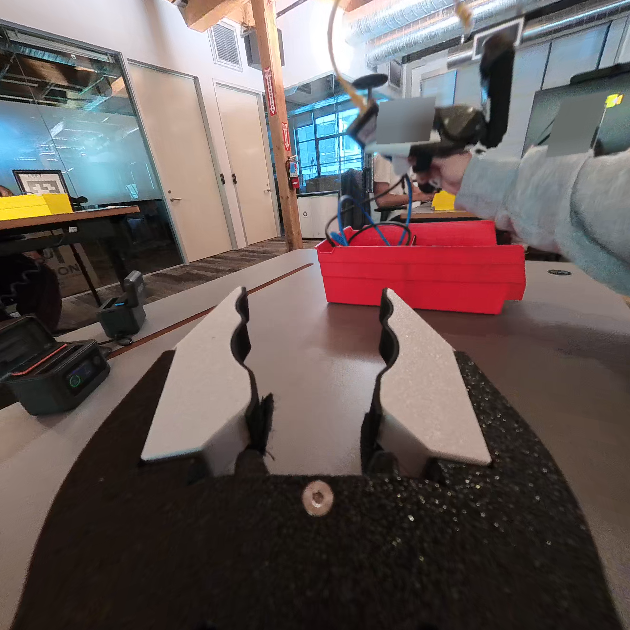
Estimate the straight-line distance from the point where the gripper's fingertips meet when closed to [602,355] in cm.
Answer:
33.8

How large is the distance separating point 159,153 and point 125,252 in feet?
4.541

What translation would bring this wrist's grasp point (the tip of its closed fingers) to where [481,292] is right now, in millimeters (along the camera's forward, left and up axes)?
(213, -230, 15)

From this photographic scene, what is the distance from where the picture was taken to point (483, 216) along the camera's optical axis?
1.276ft

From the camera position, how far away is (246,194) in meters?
4.692

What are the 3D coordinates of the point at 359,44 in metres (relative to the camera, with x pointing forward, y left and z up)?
(4.155, -0.699, 4.258)

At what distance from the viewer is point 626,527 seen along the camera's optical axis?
5.94 inches

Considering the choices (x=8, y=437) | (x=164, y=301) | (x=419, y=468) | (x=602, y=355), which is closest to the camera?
(x=419, y=468)

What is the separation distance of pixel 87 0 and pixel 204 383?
15.380 ft

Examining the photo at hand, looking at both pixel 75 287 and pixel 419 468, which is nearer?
pixel 419 468

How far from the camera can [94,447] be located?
0.201ft

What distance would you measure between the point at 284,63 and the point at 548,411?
5800mm

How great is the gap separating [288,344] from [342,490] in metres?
0.315

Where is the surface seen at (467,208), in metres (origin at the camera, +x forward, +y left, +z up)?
(0.398, -0.229, 0.161)

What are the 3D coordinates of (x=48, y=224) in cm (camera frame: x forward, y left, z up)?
(122.1, 123.2, 41.6)

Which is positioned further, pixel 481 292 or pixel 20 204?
pixel 20 204

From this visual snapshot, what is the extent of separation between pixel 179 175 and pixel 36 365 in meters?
4.332

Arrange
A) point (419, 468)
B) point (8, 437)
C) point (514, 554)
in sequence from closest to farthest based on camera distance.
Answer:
point (514, 554) → point (419, 468) → point (8, 437)

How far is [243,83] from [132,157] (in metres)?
2.268

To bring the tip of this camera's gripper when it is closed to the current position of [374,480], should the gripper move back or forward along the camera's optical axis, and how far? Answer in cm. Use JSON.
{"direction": "back", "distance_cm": 10.0}

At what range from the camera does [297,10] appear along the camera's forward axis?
3.801 metres

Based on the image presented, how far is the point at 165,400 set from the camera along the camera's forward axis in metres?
0.073

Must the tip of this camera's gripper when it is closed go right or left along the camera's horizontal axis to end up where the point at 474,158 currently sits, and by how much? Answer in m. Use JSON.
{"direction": "right", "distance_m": 0.224}

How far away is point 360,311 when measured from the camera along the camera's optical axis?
43.7cm

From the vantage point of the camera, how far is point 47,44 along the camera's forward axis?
2565 millimetres

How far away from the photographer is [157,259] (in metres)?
3.759

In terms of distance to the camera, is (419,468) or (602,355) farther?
(602,355)
